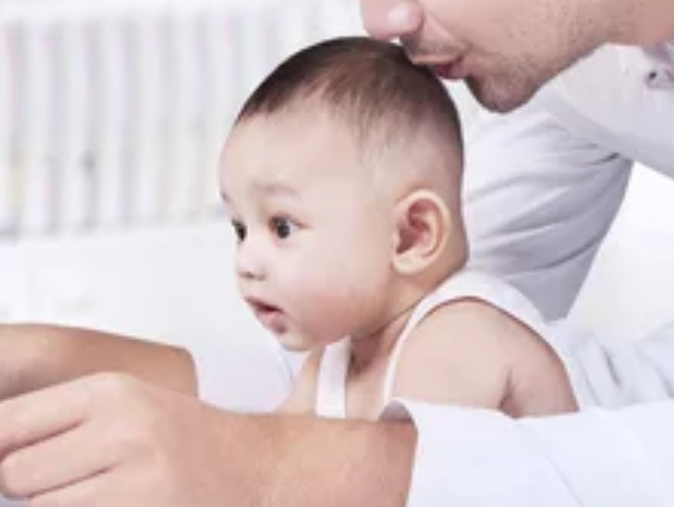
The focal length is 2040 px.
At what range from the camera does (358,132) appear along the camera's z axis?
1378mm

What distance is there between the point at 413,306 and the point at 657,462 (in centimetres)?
37

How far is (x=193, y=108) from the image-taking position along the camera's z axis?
397cm

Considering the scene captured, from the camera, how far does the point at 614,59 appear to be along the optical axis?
1625 millimetres

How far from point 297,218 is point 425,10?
0.60 ft

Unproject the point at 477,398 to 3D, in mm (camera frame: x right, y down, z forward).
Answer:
(88, 91, 1291)

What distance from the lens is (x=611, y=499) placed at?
1.06 metres

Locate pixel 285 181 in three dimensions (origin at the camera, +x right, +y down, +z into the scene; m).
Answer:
(-0.03, -0.05, 1.37)

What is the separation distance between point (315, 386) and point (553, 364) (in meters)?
0.20

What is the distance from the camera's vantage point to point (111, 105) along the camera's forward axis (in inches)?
152

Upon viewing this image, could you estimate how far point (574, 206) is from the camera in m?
1.80

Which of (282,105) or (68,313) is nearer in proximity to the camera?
(282,105)

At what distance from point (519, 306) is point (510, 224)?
0.39 m

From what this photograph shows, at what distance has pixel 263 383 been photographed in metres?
1.50

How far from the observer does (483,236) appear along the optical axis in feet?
5.77

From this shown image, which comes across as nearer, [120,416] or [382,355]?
[120,416]

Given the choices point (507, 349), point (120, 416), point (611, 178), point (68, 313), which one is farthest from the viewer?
point (68, 313)

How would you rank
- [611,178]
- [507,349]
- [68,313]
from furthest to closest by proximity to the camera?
[68,313] > [611,178] > [507,349]

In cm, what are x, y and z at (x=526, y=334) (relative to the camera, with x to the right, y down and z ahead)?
(12, 5, 134)

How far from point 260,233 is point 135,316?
2580 millimetres

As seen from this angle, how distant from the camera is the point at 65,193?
12.6ft

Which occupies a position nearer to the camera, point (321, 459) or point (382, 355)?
point (321, 459)

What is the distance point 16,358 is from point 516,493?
41cm
